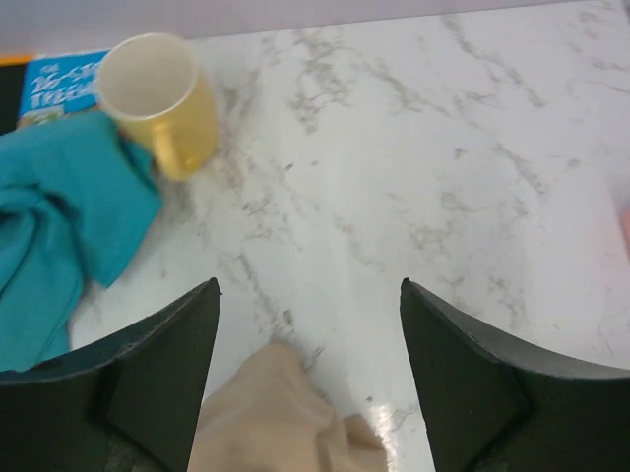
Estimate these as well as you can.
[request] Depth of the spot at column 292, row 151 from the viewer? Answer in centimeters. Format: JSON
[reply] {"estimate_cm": 38.6}
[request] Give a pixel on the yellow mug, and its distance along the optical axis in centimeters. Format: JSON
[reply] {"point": [162, 98], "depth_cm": 33.6}
